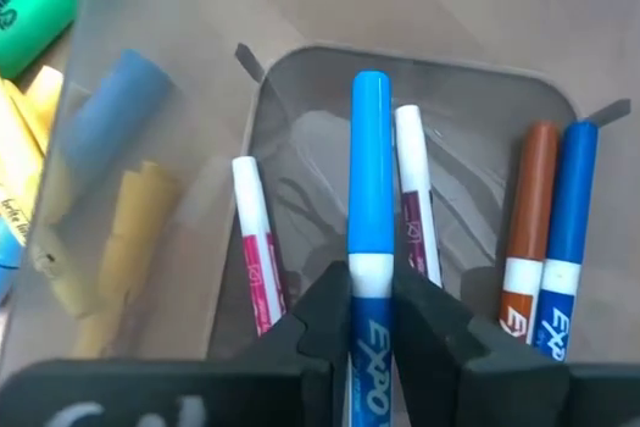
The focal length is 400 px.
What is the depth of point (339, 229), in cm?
14.8
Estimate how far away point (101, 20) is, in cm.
16.2
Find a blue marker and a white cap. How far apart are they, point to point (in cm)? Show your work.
Blue marker: pixel (580, 142), depth ≈ 12.9 cm
White cap: pixel (412, 150), depth ≈ 13.5 cm
Offset in the image plane ≈ 5.5 cm
Depth offset = 13.5 - 12.9 = 0.6 cm
Total distance = √(offset in the image plane² + depth offset²) = √(5.5² + 0.6²) = 5.5 cm
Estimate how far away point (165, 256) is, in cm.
15.3
